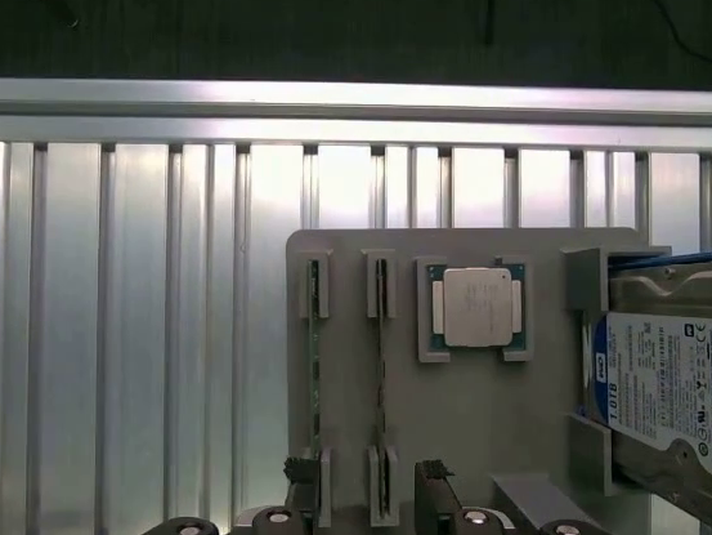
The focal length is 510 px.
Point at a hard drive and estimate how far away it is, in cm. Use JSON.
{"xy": [671, 386], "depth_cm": 21.2}
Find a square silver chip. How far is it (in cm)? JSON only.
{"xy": [477, 291], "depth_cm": 27.8}
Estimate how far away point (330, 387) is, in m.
0.288
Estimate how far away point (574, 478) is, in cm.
29.0
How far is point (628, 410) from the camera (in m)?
0.242
